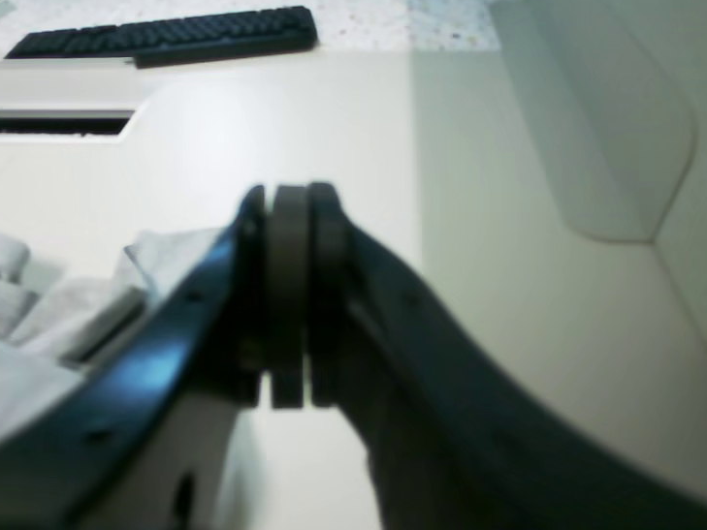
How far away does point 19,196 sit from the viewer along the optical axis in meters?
0.482

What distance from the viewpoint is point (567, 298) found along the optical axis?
0.386m

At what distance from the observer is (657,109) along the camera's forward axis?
431mm

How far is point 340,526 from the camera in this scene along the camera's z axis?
0.917 ft

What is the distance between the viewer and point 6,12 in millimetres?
836

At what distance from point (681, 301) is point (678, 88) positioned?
0.153 metres

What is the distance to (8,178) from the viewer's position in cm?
50.4

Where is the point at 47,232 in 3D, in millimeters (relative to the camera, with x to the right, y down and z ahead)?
(-271, -29, 445)

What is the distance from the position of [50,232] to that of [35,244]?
0.017 metres

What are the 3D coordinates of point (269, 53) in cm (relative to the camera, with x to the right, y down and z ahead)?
(-11.3, -27.9, 68.8)

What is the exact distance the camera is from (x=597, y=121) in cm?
53.4

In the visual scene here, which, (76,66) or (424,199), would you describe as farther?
(76,66)

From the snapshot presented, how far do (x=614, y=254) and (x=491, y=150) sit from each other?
155 millimetres

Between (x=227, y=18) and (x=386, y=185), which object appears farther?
(x=227, y=18)

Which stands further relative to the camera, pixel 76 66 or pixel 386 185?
pixel 76 66

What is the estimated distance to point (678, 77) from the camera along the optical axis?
0.401 m

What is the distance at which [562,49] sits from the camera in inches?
24.74

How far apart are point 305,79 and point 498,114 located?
8.90 inches

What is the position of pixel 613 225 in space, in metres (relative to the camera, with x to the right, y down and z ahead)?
(0.201, -0.032, 0.437)

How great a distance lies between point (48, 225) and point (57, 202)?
3.3 cm

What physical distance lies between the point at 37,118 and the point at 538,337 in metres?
0.587
